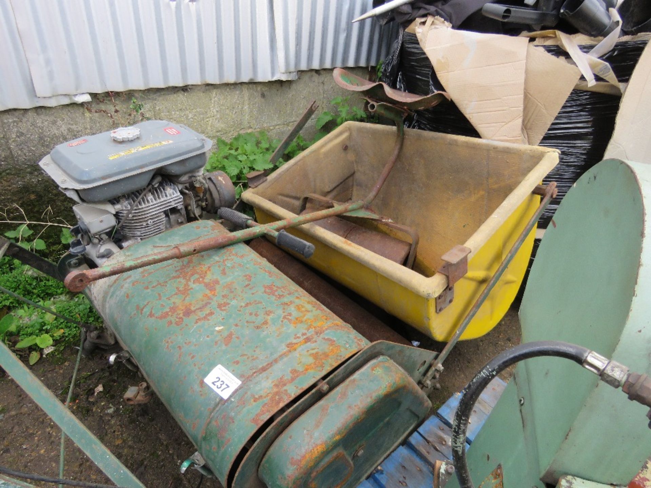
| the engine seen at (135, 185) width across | 34.4 cm |
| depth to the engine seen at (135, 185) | 110.4 cm |
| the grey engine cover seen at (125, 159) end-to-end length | 35.7 cm |
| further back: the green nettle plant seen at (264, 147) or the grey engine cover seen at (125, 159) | The green nettle plant |
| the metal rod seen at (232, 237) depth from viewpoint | 107.9 cm |
